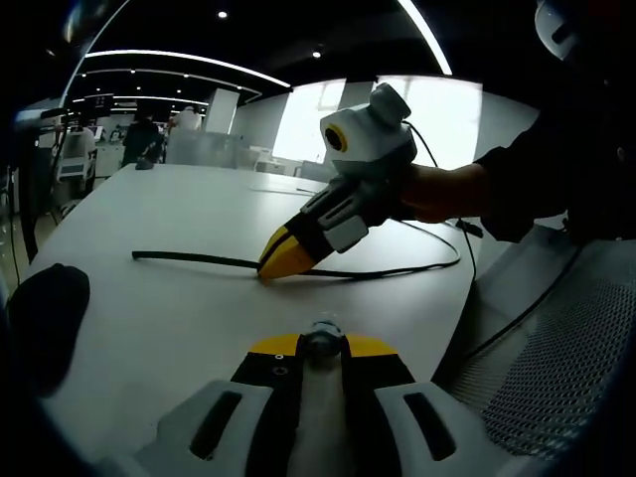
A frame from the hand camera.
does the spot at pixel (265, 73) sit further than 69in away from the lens yes
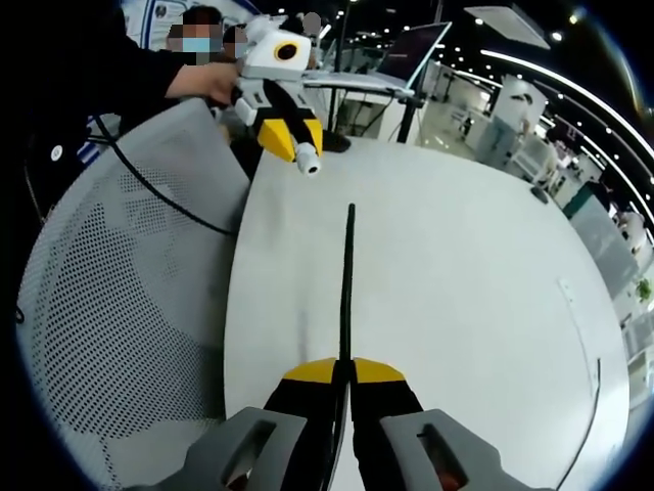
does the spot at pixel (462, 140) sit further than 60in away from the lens yes
